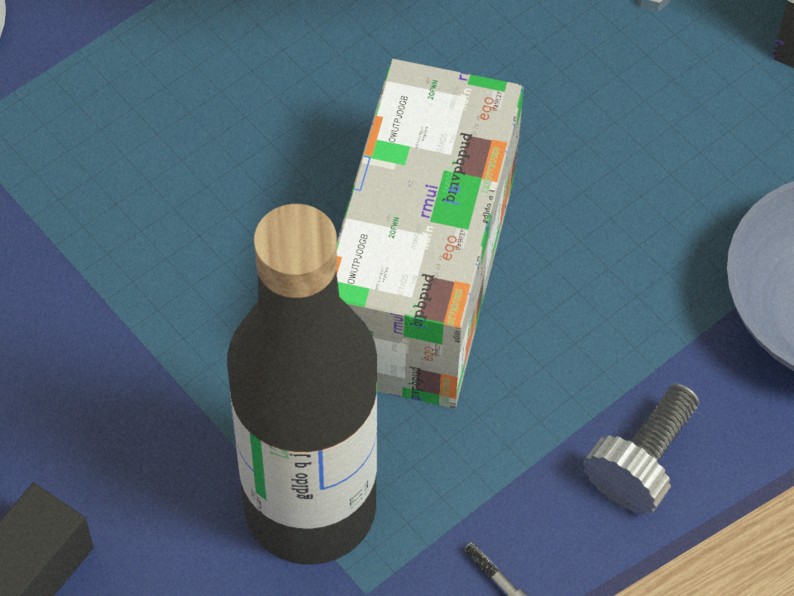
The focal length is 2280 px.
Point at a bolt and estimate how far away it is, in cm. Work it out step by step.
Pixel: (639, 456)
Endpoints: (609, 498), (688, 388)
Apparent size = √((688 − 609)² + (498 − 388)²) = 135 px
Physical size ≈ 6.1 cm
Depth = focal length × physical size ÷ apparent size = 2280 × 6.1 ÷ 135 = 103.0 cm
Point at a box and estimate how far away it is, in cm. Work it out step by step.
Pixel: (428, 222)
Endpoints: (379, 391), (460, 72)
Apparent size = √((460 − 379)² + (391 − 72)²) = 329 px
Physical size ≈ 15.2 cm
Depth = focal length × physical size ÷ apparent size = 2280 × 15.2 ÷ 329 = 105.3 cm
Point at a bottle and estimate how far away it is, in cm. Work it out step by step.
Pixel: (303, 396)
Endpoints: (229, 384), (376, 384)
Apparent size = 376 − 229 = 147 px
Physical size ≈ 5.8 cm
Depth = focal length × physical size ÷ apparent size = 2280 × 5.8 ÷ 147 = 90.0 cm
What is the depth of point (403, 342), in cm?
101.0
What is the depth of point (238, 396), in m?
0.90
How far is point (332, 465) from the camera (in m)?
0.93
